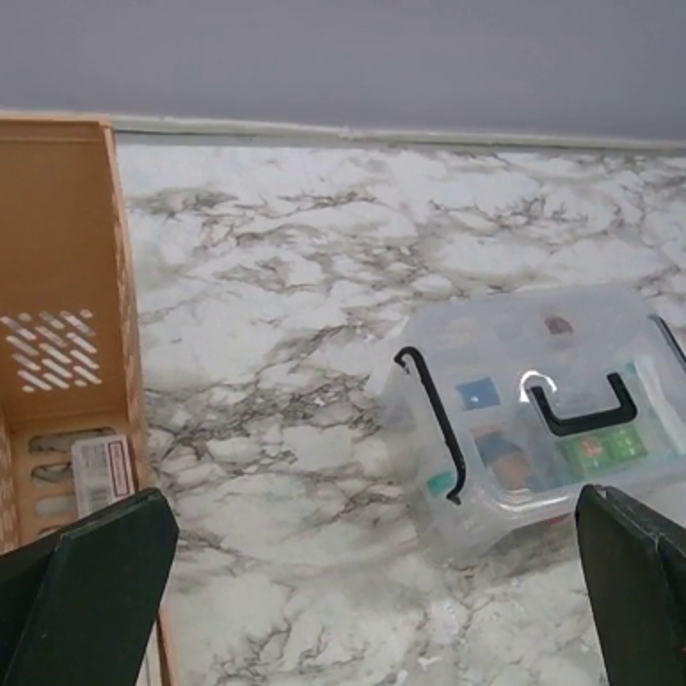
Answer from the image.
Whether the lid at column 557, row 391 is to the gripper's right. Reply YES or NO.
YES.
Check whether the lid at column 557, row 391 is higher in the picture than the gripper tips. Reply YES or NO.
YES.
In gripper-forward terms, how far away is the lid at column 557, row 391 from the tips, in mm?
244 mm.
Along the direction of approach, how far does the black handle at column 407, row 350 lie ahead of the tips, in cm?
25.7 cm.
